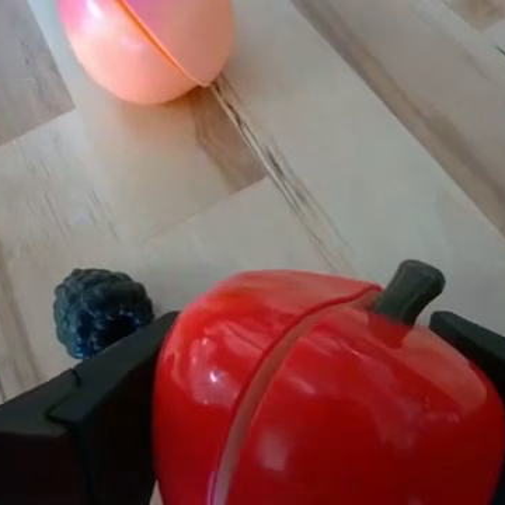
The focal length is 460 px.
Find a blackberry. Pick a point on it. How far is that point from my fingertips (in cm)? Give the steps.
Where the fingertips would meet: at (319, 335), depth ≈ 11.0 cm
Blackberry: at (103, 303), depth ≈ 10.7 cm
Ahead = object depth − fingertip depth = 10.7 − 11.0 = -0.3 cm
Right of the fingertips ≈ -5.1 cm
Down from the fingertips ≈ -0.8 cm
Straight-line distance = √(ahead² + right² + down²) = √((-0.3)² + (-5.1)² + (-0.8)²) = 5.2 cm
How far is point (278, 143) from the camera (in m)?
0.140
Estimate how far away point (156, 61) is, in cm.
12.8
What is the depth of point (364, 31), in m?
0.156
